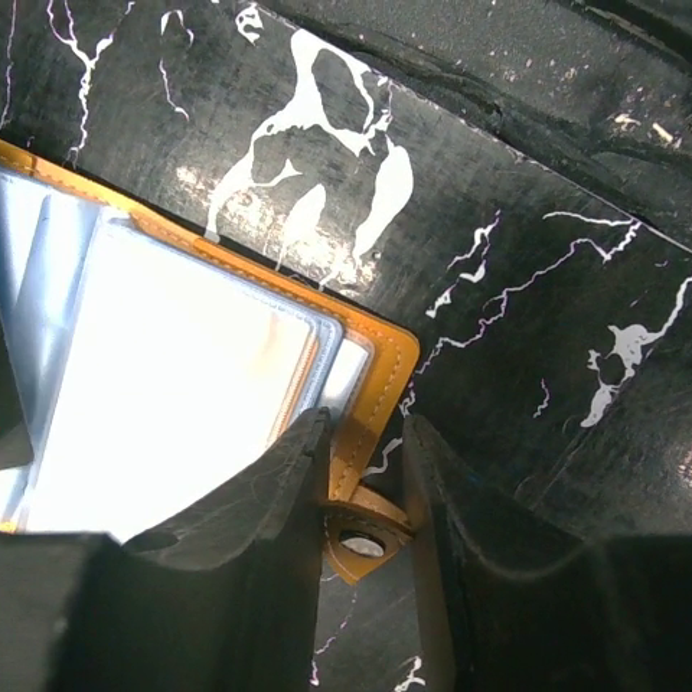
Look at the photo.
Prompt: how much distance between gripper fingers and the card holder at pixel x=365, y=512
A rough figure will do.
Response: 2cm

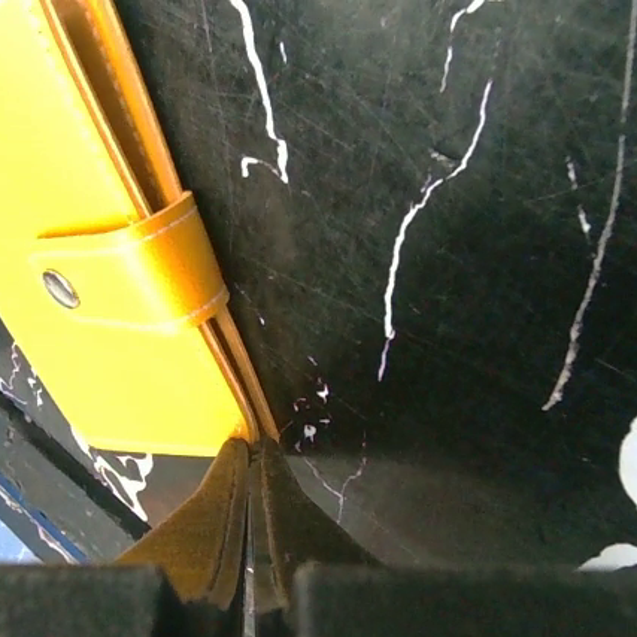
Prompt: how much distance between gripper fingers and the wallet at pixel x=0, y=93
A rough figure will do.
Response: 9cm

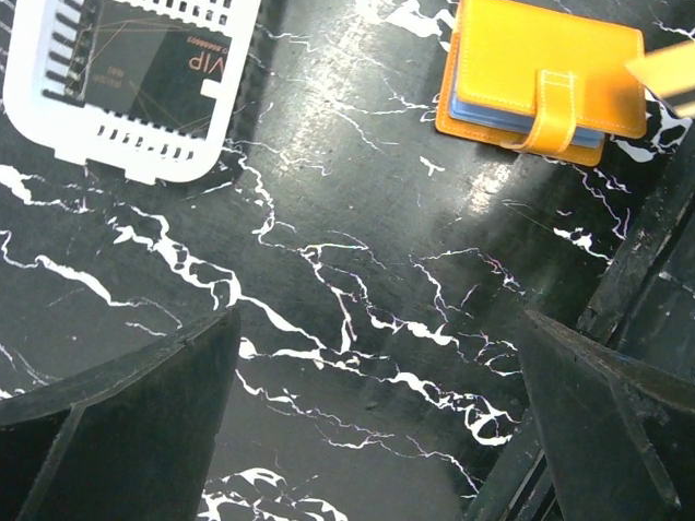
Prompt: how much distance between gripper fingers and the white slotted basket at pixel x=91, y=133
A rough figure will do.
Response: 21cm

